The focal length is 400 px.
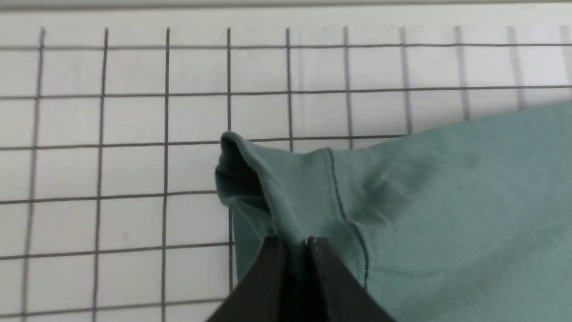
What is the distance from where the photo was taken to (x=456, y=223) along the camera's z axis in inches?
11.23

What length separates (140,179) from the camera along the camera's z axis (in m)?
0.280

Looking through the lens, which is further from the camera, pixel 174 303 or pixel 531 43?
pixel 531 43

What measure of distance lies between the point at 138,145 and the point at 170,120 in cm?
2.8

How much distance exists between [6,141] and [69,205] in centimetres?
6.4

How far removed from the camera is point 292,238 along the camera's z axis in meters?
0.110

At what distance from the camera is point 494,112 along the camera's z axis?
0.311 meters

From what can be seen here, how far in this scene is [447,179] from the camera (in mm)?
291

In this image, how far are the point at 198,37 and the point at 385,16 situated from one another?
14.7 centimetres

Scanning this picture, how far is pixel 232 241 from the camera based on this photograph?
27.6 cm

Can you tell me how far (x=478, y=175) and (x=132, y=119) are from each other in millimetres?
255

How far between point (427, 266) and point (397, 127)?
10.2 centimetres

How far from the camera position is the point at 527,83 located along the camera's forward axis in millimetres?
318

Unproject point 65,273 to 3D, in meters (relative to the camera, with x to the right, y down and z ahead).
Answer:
(-0.145, 0.071, 0.265)

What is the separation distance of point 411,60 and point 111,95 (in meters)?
0.225

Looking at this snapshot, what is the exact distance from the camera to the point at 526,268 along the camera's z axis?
28.4cm

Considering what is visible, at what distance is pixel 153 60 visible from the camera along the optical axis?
298 millimetres

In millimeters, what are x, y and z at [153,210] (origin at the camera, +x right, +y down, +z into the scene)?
(-92, 30, 277)

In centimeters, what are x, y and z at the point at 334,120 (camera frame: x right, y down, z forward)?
(3.5, -3.4, 29.8)

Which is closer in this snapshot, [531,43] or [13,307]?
[13,307]
